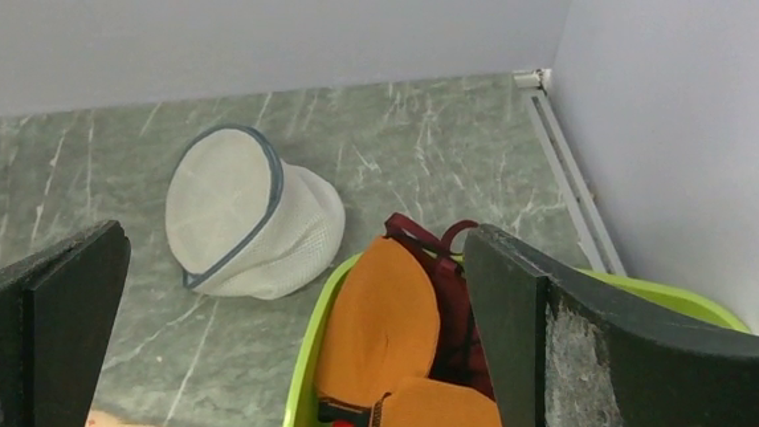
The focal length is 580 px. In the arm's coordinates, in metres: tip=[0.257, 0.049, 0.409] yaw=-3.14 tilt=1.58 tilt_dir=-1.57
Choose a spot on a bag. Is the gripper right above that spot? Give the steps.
Bag: pixel (460, 369)
Spot straight below the gripper: below the image
Offset right in the image ≈ 0.090 m
Offset up in the image ≈ 0.076 m
Image right, in the arm's axes = (cos(yaw), sin(yaw)) = (cos(-3.14), sin(-3.14)) = (-1.000, -0.002)
Image up, in the arm's axes = (-sin(yaw), cos(yaw)) = (0.002, -1.000)
Move = offset right × image right + offset up × image up = 0.090 × (-1.000, -0.002) + 0.076 × (0.002, -1.000) = (-0.090, -0.076) m
Target = tip + move = (0.257, 0.049) + (-0.090, -0.076) = (0.167, -0.027) m
Distance to move = √((-0.090)² + (-0.076)²) = 0.118 m
Lined up (within 0.02 m)? 0.118 ≥ 0.02, so no
